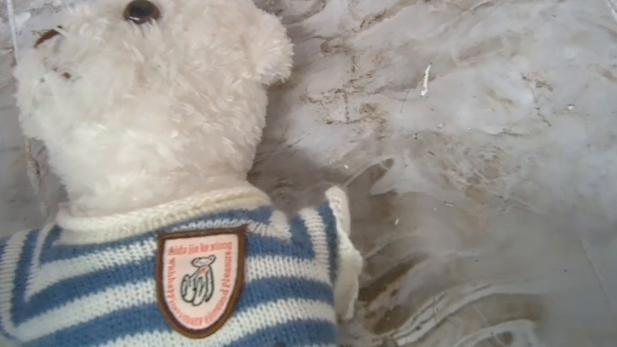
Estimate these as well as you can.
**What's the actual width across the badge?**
31 mm.

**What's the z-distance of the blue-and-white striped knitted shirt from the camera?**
152 mm.

